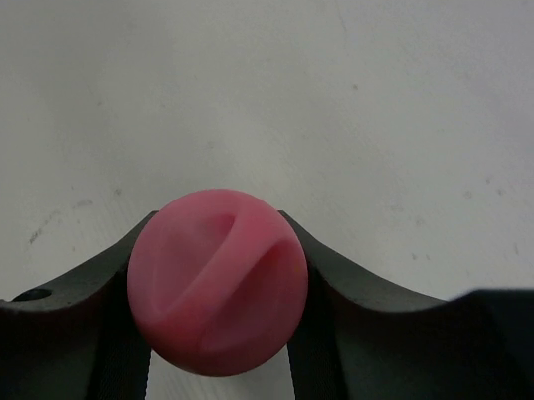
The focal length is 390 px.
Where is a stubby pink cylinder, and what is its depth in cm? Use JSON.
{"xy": [218, 267], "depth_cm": 8.2}
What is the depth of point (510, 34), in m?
0.224
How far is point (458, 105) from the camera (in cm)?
21.4
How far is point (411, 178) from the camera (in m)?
0.205
